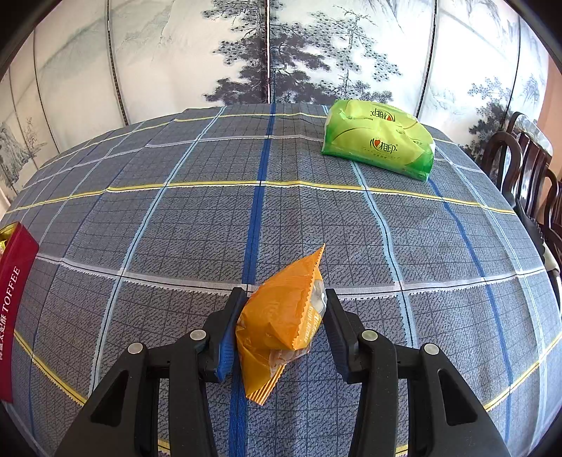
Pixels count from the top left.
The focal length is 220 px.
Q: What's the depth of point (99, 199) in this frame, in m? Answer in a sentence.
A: It's about 0.192m away.
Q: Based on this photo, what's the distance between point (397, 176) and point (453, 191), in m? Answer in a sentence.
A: My estimate is 0.091m.
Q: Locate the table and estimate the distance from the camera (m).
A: (351, 225), 0.167m
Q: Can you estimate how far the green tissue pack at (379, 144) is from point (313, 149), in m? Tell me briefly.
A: About 0.082m.
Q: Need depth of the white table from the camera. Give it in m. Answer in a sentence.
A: I can't answer that: there isn't a white table in the photo.
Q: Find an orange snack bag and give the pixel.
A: (285, 316)
